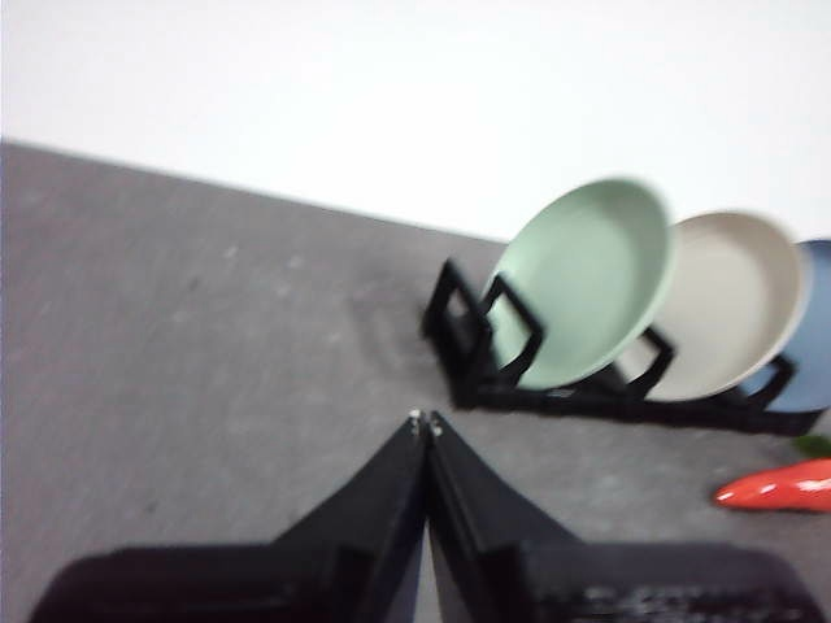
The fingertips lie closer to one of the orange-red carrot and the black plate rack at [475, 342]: the black plate rack.
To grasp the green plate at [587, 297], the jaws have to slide right.
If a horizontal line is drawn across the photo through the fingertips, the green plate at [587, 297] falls above it.
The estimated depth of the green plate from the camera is 20.3 inches.
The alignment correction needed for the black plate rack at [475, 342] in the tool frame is 1.6 inches right and 4.3 inches down.
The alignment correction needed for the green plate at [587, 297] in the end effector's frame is 5.6 inches right and 3.8 inches down.
